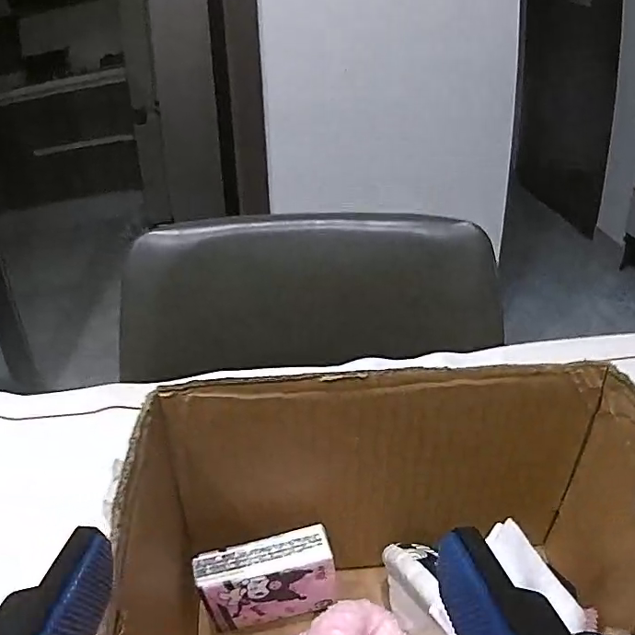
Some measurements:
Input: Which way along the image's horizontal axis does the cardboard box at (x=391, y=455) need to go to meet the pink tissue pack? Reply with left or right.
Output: left
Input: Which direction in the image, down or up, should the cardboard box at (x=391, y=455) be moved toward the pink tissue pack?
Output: down
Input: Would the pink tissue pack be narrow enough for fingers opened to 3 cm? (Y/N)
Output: N
